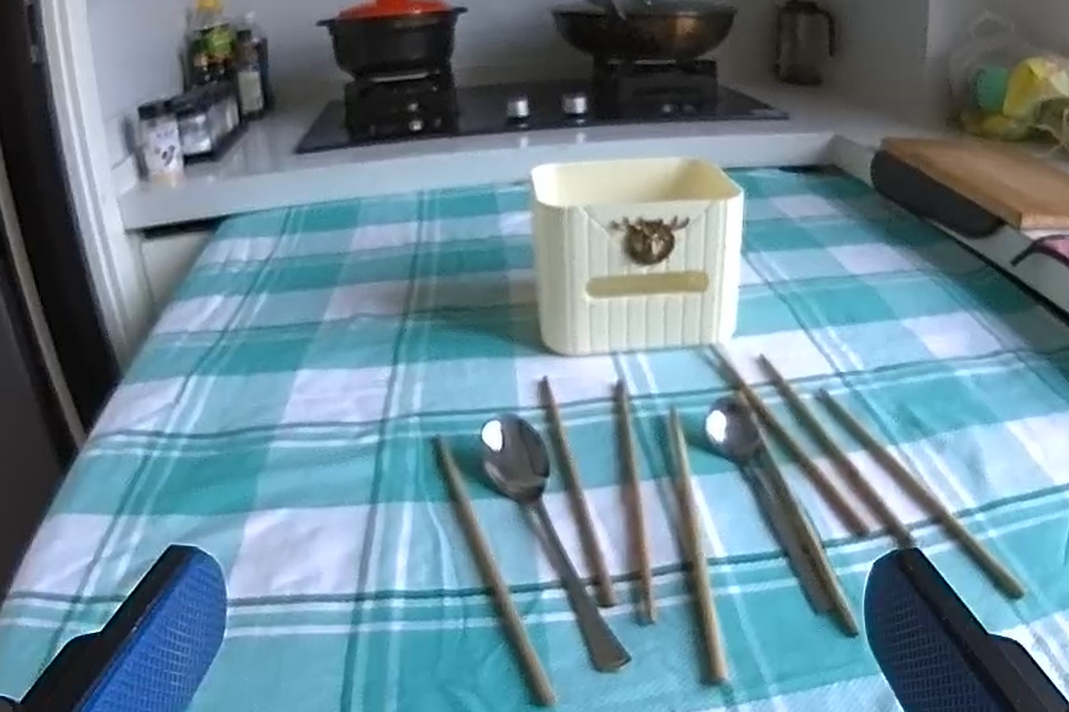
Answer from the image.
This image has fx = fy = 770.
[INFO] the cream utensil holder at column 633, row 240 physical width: 15.9 cm
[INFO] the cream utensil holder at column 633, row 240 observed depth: 56.7 cm
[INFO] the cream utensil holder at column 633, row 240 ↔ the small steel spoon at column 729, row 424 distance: 16.1 cm
